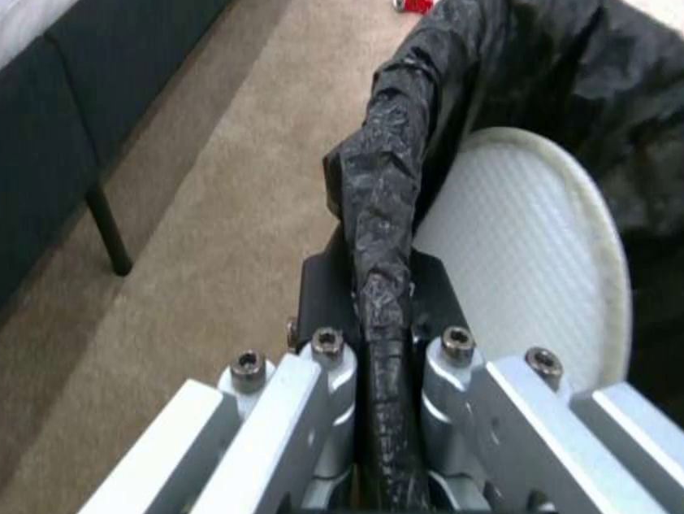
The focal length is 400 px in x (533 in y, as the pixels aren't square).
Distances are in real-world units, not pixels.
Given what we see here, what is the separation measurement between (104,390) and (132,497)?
22.60 inches

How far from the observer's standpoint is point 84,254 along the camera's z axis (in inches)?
24.61

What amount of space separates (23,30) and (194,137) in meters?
0.453

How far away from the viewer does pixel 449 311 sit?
10.6cm

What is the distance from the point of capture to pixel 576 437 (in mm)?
68

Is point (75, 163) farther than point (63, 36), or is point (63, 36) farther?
point (75, 163)

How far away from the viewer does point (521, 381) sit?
7.8cm

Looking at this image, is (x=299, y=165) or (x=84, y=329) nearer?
(x=84, y=329)

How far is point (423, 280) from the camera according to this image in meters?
0.117

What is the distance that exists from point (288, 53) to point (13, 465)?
78.3 centimetres

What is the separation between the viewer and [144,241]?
0.654 metres

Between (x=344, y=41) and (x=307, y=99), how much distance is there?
209 millimetres

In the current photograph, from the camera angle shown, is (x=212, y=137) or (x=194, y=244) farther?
(x=212, y=137)

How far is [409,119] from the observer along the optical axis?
0.130m

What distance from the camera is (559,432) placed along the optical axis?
0.068 m

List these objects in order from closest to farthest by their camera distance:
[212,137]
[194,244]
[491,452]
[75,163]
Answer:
[491,452], [75,163], [194,244], [212,137]

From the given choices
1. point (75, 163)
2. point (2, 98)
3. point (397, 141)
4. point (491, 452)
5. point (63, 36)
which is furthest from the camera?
point (75, 163)

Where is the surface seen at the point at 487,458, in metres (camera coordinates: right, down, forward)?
(0.030, 0.031, 0.084)

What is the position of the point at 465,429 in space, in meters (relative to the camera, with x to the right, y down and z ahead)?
(0.027, 0.028, 0.089)

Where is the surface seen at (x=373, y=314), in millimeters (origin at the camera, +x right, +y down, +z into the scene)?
(8, 11, 101)

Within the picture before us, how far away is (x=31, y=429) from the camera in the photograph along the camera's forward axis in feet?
1.650

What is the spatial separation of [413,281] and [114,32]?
1.572ft

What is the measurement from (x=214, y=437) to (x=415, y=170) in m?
0.082
